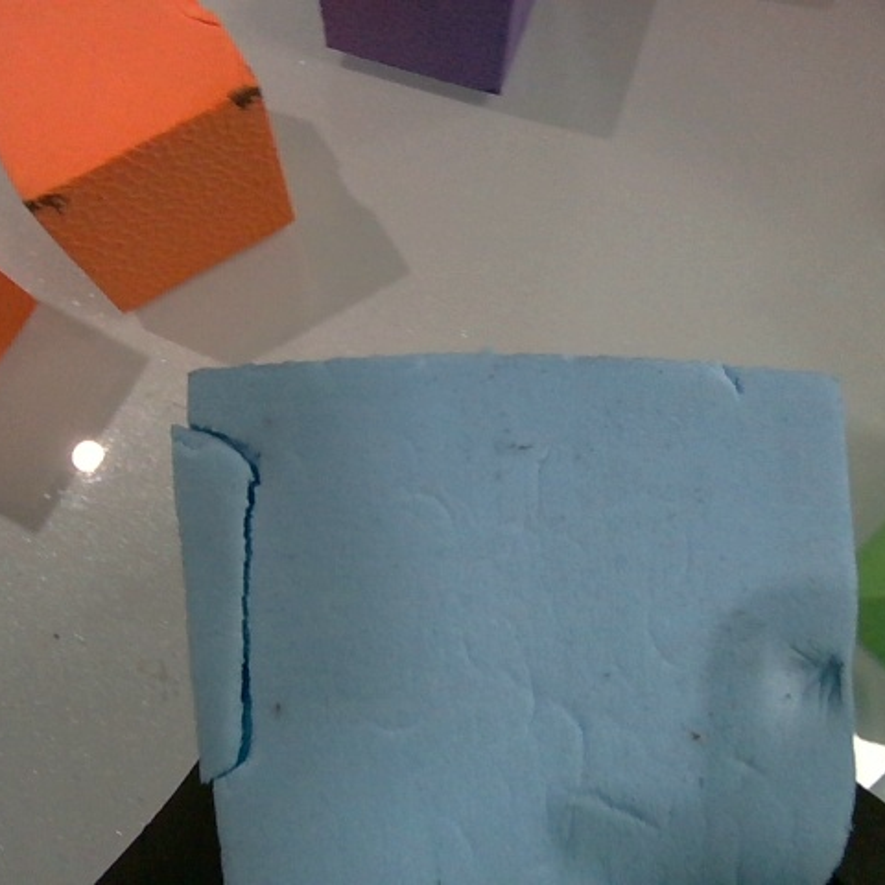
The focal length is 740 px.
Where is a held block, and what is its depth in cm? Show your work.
Position in the image: (539, 625)
Edges: (188, 619), (856, 619)
Span in the image = 856 - 188 = 668 px
Actual span ~ 5.8 cm
Distance = focal length * actual span / span in the image = 740 * 5.8 / 668 = 6.4 cm
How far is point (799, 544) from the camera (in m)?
0.064
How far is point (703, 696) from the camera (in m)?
0.062
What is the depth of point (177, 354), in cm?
21.8
